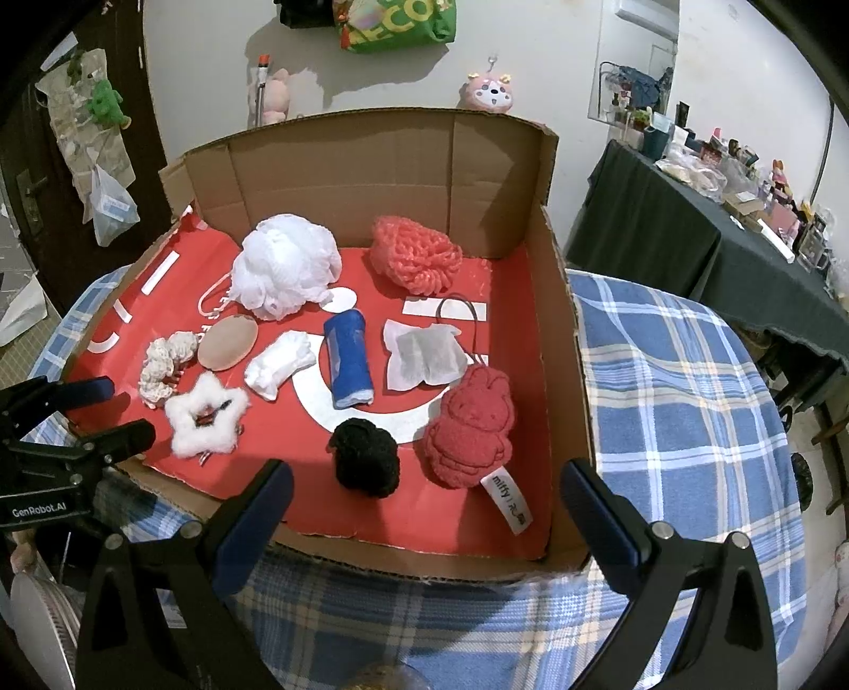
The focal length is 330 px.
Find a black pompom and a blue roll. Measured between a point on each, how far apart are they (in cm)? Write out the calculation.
Black pompom: at (364, 449), depth ≈ 15.0 cm
Blue roll: at (352, 386), depth ≈ 18.8 cm
Difference in the image plane ≈ 3.1 cm
Depth difference = 18.8 − 15.0 = 3.8 cm
Total distance = √(difference in the image plane² + depth difference²) = √(3.1² + 3.8²) = 4.9 cm
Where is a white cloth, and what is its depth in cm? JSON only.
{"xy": [290, 353], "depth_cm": 19.5}
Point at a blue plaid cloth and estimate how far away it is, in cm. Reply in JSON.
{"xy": [688, 434], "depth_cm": 17.6}
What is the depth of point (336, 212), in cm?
27.1
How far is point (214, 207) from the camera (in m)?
0.27
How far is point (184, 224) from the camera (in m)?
0.25
